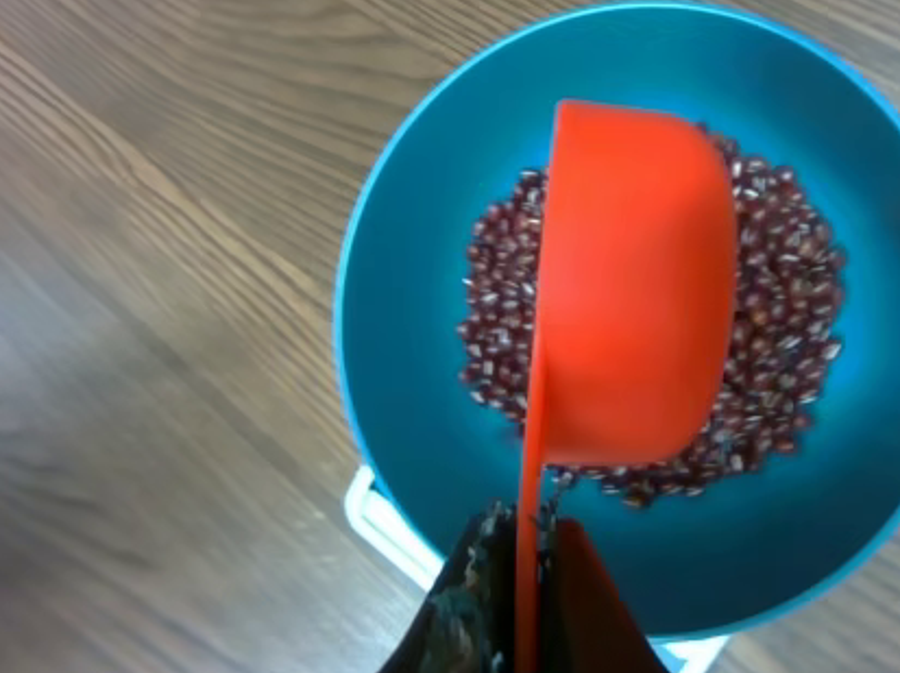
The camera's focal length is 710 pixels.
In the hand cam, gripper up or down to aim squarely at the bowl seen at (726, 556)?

down

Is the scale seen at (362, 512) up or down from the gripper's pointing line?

down

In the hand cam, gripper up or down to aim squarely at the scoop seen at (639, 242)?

up

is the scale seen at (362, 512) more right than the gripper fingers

no

